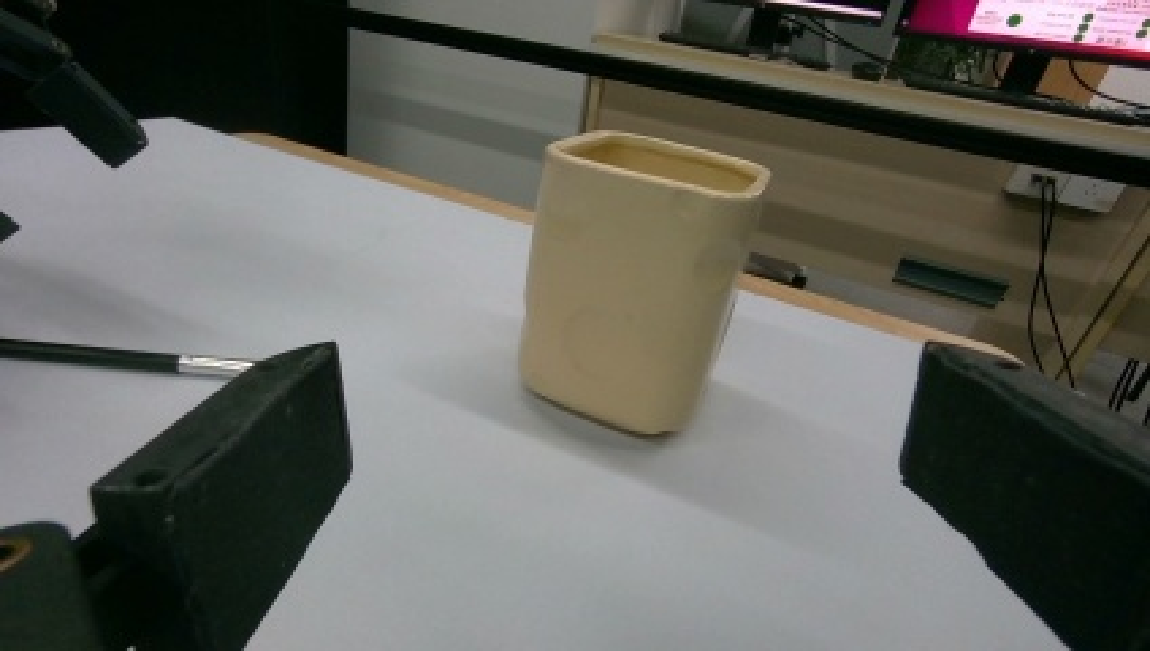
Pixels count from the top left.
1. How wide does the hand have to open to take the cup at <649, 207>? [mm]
About 81 millimetres
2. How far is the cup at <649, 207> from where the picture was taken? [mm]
About 203 millimetres
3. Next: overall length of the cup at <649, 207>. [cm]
About 12.9 centimetres
